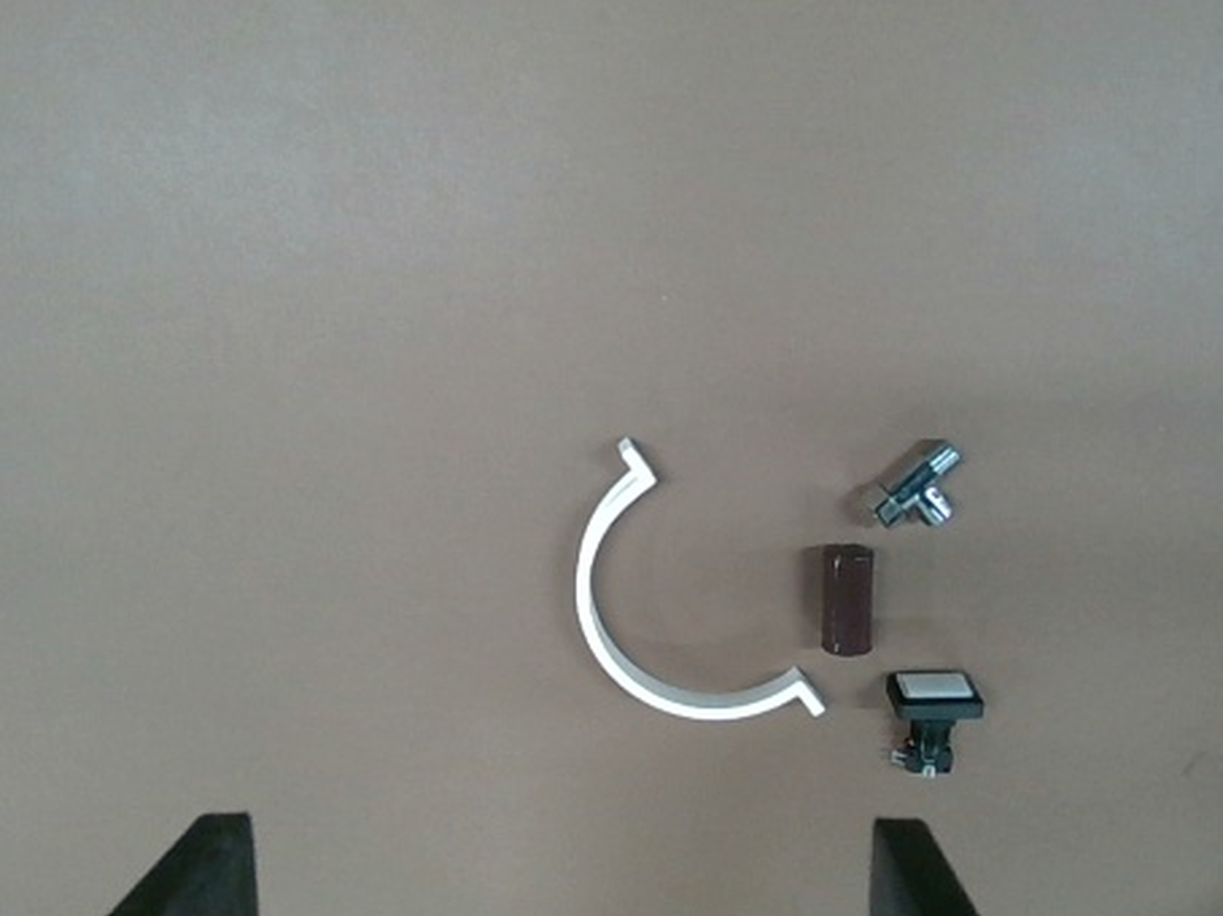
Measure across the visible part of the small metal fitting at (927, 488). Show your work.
Actual size ≈ 5.6 cm
Endpoints: (889, 527), (960, 457)
Size in pixels = √((960 - 889)² + (527 - 457)²) = 100 px
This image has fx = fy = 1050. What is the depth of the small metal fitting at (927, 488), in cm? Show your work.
Depth = focal length × actual size / size in pixels = 1050 × 5.6 / 100 = 58.8 cm
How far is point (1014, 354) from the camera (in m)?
0.598
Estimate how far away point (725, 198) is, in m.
0.580
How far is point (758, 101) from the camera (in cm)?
56.9
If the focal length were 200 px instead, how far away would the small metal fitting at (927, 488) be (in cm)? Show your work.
Depth = focal length × actual size / size in pixels = 200 × 5.6 / 100 = 11.2 cm
